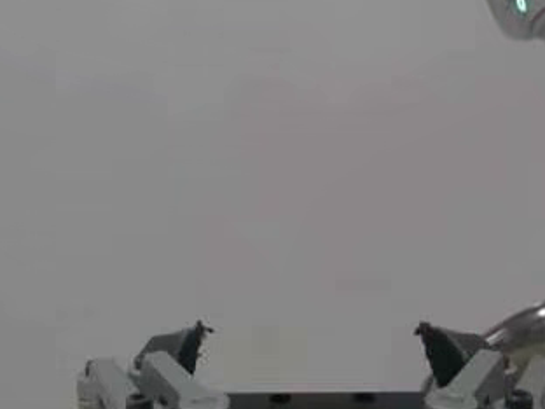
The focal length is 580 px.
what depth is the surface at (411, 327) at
64.6 cm.
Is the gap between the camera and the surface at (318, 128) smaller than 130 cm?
Yes.
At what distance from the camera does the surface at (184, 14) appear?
67.6 cm.
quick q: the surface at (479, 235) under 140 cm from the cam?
Yes.
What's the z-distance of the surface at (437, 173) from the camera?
68.0 cm.
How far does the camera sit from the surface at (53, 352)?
61.2 cm.
